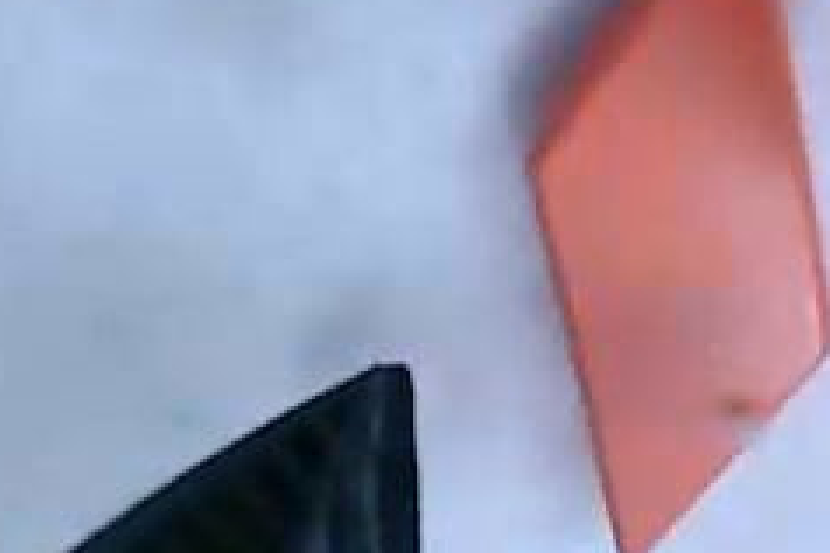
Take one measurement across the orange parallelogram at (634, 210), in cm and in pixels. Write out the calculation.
Physical span ≈ 2.8 cm
Opposite edges: (539, 227), (812, 179)
Span in pixels = √((812 − 539)² + (227 − 179)²) = 277 px
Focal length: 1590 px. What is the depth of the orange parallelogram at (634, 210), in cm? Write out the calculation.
Depth = focal length × physical span ÷ span in pixels = 1590 × 2.8 ÷ 277 = 16.1 cm
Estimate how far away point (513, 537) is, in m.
0.183
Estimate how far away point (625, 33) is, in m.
0.152
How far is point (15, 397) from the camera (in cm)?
17.4
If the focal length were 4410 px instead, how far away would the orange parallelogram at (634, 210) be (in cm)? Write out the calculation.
Depth = focal length × physical span ÷ span in pixels = 4410 × 2.8 ÷ 277 = 44.6 cm
